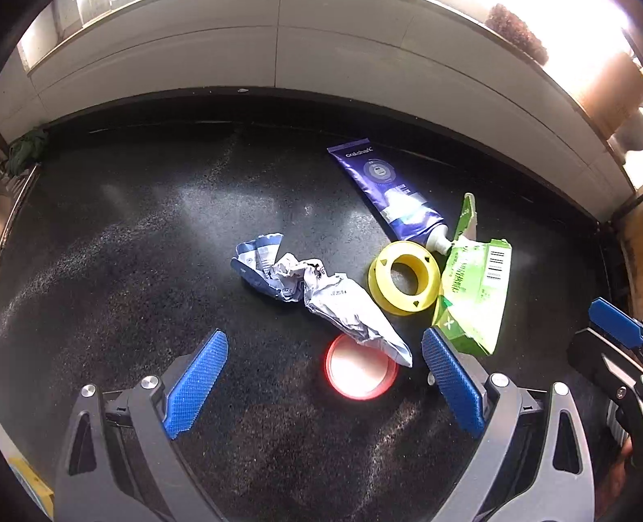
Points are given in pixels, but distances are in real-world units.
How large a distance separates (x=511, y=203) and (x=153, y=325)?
42.2 centimetres

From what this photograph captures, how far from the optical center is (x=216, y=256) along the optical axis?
0.603 ft

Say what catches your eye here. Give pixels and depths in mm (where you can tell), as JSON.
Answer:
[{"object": "black counter", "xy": [150, 249], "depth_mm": 177}, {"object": "crumpled silver-blue wrapper", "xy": [321, 292], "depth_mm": 155}, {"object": "green cloth", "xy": [26, 146]}, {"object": "torn green carton", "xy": [477, 289], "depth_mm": 154}, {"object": "yellow tape ring", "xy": [404, 277]}, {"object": "blue tube", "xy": [384, 183], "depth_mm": 218}]

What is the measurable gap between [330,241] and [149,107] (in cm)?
27.8

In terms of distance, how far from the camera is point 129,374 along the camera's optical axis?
0.137m

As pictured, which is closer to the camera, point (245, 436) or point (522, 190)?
point (245, 436)

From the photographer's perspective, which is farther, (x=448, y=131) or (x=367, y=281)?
(x=448, y=131)

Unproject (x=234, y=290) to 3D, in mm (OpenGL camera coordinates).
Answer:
(-64, -22, -177)

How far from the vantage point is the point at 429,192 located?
23.9 cm

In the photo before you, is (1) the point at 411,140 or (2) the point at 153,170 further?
(1) the point at 411,140

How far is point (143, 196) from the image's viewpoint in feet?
0.636

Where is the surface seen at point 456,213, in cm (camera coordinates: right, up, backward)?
(14.4, 5.1, -23.5)

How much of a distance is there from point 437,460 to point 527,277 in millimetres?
225

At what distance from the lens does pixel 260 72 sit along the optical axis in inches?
7.76

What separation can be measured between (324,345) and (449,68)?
27.3 cm

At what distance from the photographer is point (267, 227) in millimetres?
199

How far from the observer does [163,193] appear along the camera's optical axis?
0.650 ft

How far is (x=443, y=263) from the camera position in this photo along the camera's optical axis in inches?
7.70
